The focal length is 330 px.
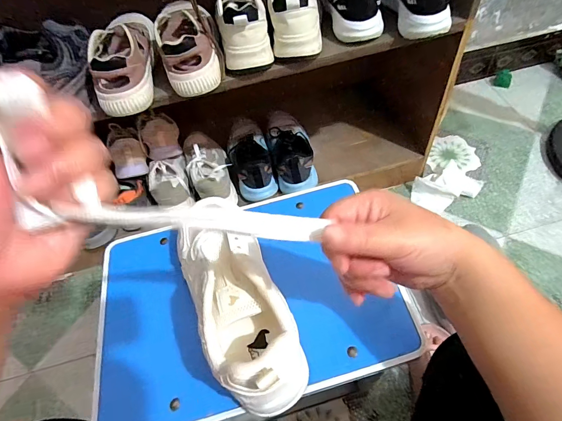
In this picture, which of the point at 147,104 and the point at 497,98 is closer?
the point at 147,104

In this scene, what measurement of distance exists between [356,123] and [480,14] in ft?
1.814

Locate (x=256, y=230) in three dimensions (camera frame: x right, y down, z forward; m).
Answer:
(-0.015, 0.012, 0.209)

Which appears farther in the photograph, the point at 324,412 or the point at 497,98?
the point at 497,98

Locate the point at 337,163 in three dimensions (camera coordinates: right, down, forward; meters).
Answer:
(0.160, -0.133, 0.928)

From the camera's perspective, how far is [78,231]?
0.629 feet

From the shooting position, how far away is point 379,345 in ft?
1.121

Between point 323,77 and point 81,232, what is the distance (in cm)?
85.1

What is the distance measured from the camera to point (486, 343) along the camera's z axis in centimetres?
23.2

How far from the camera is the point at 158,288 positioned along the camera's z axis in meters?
0.413

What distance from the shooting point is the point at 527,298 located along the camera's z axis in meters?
0.223

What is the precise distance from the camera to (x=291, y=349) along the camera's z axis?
0.289m

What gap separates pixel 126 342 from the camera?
38.0 centimetres

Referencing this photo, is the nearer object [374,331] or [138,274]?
[374,331]

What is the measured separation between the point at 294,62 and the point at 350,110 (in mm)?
382

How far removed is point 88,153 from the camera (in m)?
0.179

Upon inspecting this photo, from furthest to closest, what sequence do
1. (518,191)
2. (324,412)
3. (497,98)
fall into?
(497,98) → (518,191) → (324,412)

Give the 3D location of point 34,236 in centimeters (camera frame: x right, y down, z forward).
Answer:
(-12.1, 1.3, 17.4)

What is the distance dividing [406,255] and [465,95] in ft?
3.928

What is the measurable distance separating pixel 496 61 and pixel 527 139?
0.326 metres

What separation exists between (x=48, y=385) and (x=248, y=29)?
89.1cm

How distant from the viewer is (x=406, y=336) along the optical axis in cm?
34.3

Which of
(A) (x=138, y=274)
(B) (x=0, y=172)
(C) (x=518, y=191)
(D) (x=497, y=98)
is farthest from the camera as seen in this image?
(D) (x=497, y=98)
